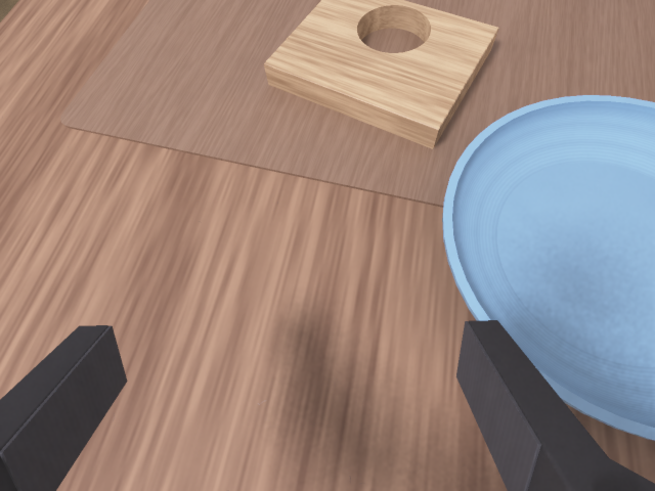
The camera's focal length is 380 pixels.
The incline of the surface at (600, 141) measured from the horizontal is 22 degrees.
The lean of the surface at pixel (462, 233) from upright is 57 degrees.
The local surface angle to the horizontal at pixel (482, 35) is 0 degrees.
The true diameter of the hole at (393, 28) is 51 millimetres.
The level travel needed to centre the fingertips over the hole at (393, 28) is 237 millimetres.
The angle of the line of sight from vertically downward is 26 degrees.
